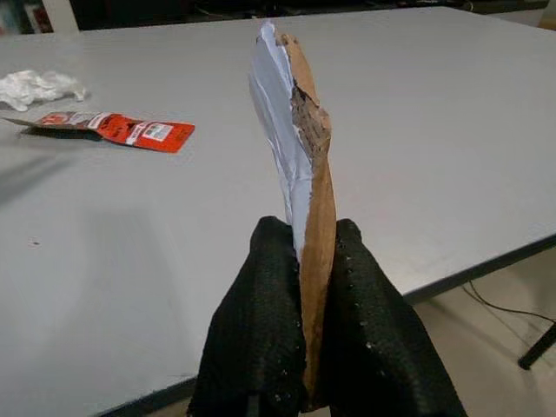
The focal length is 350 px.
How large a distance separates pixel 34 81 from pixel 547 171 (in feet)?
1.635

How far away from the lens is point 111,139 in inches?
11.96

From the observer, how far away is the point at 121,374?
15.2 cm

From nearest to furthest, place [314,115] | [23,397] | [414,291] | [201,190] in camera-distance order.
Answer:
[314,115], [23,397], [414,291], [201,190]

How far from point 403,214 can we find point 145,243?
0.549 feet

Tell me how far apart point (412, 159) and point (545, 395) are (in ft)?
2.844

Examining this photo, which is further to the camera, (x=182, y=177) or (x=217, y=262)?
(x=182, y=177)

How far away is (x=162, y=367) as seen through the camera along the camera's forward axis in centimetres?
15.4

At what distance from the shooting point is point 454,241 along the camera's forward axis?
217 millimetres

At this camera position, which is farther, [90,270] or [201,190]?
[201,190]

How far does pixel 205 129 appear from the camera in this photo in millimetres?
324

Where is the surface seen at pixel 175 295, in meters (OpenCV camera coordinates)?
(-0.053, 0.047, 0.183)

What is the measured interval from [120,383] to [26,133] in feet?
0.901

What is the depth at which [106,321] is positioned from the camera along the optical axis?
171mm

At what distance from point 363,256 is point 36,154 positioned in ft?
1.027

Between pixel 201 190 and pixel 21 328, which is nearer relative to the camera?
pixel 21 328

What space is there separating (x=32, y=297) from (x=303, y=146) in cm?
17.7

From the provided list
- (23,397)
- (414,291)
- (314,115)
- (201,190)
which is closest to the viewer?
(314,115)

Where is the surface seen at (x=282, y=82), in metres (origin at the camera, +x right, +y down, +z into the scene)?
(0.002, -0.034, 0.095)

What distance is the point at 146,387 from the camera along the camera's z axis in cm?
14.7

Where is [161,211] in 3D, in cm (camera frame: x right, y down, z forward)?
(-7.7, 0.3, 23.4)

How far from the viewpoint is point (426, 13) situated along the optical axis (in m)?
0.823

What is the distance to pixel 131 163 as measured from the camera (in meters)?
0.281
